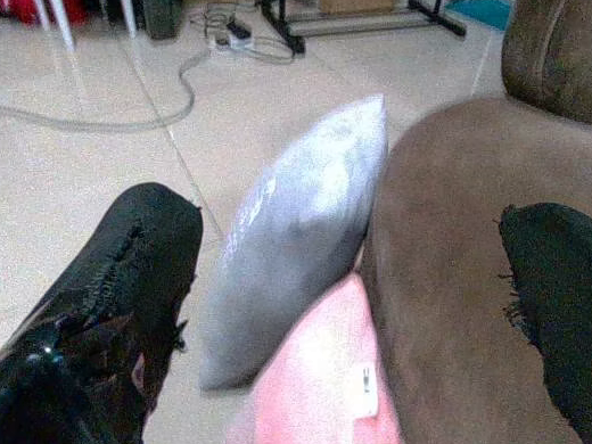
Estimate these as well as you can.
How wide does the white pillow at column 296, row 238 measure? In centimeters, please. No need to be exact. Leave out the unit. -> 13
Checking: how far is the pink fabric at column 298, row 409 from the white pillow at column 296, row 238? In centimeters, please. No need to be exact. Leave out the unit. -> 16
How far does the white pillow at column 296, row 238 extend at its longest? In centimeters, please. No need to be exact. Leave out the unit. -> 43
